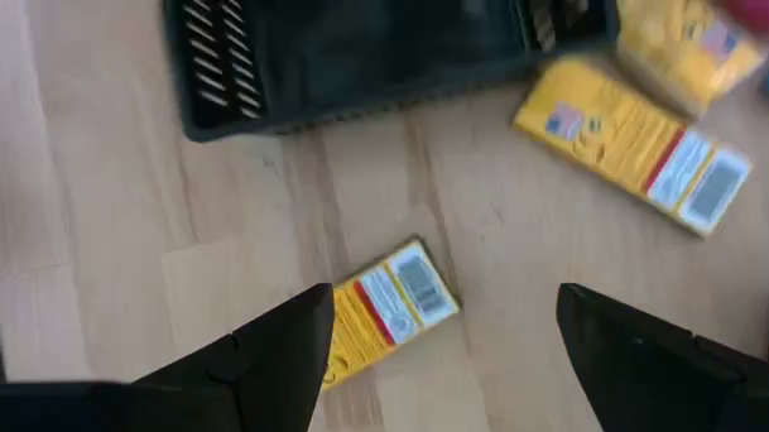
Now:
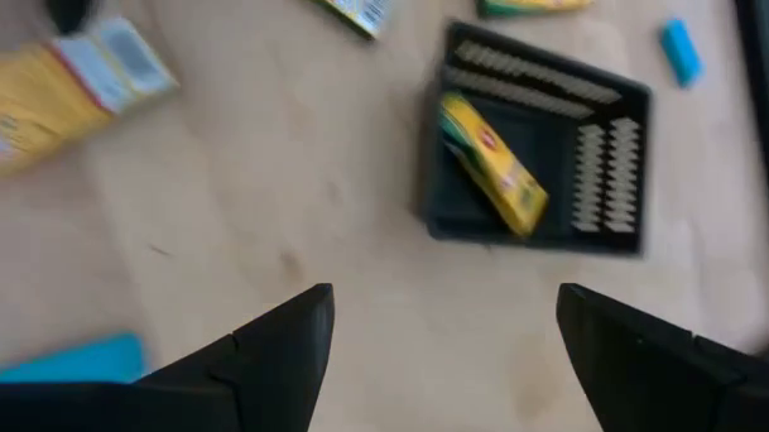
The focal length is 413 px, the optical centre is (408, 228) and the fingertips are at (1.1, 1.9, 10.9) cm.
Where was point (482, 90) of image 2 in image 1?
out of view
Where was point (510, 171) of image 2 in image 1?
out of view
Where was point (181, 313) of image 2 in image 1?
out of view
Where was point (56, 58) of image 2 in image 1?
[358, 295]
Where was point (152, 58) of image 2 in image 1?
[438, 285]
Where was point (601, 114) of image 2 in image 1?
out of view
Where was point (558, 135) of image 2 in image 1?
out of view
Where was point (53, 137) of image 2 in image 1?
[352, 368]
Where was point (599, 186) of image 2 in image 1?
out of view
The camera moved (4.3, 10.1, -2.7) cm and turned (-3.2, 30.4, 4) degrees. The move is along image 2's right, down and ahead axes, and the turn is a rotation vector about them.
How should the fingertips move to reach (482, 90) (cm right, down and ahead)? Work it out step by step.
Same point in image 1: out of view, so can't triangulate
Estimated depth: about 26.1 cm
Right of the camera = (x - centre x) * depth / focal length = (482 - 408) * 26.1 / 413 = 4.7 cm
Down from the camera = (y - centre y) * depth / focal length = (90 - 228) * 26.1 / 413 = -8.7 cm
Offset = (right, down, depth) - fingertips = (4.7, -8.7, 26.1) - (1.1, 1.9, 10.9) = (3.6, -10.6, 15.2) cm
Between the fingers? no
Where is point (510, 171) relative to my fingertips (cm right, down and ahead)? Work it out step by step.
Same point in image 1: out of view, so can't triangulate
Estimated depth: about 25.7 cm
Right of the camera = (x - centre x) * depth / focal length = (510 - 408) * 25.7 / 413 = 6.3 cm
Down from the camera = (y - centre y) * depth / focal length = (171 - 228) * 25.7 / 413 = -3.5 cm
Offset = (right, down, depth) - fingertips = (6.3, -3.5, 25.7) - (1.1, 1.9, 10.9) = (5.2, -5.4, 14.8) cm
Between the fingers? no
